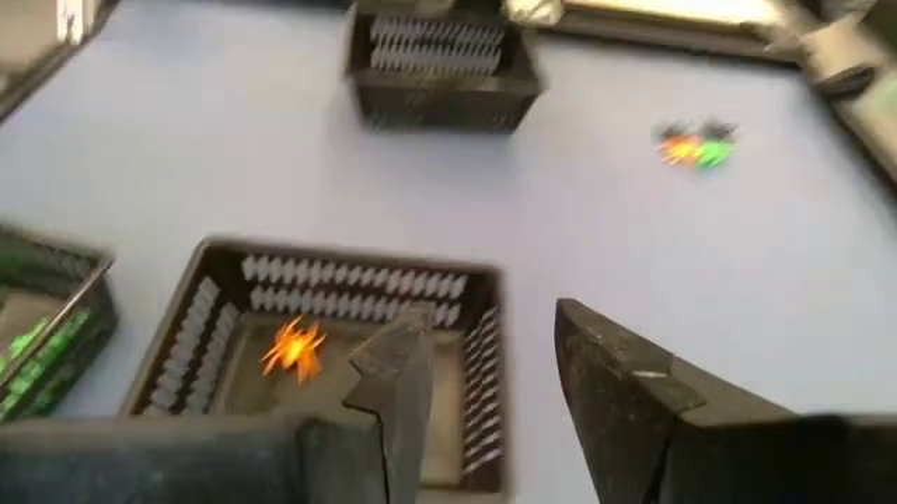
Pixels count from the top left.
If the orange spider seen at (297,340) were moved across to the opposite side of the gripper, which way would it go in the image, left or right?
Right
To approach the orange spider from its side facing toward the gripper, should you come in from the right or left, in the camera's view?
Right
